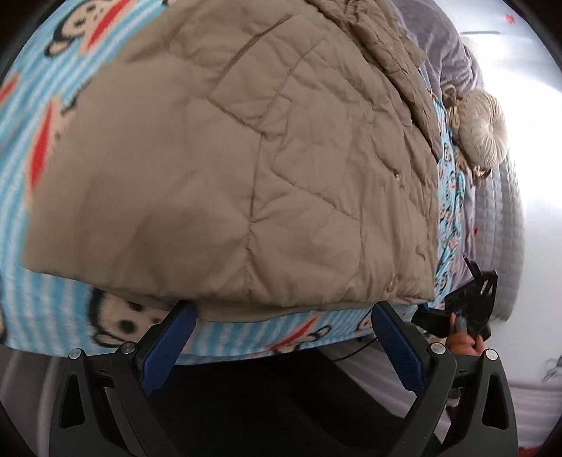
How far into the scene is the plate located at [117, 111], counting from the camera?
Can't see any plate.
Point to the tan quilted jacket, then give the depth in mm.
[228, 169], 101 millimeters
